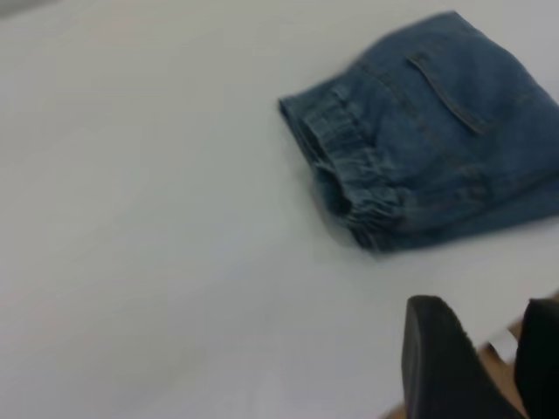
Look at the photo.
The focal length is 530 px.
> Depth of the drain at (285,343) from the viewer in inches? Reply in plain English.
There isn't a drain in this view.
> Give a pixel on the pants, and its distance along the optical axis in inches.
(437,140), 20.1 inches
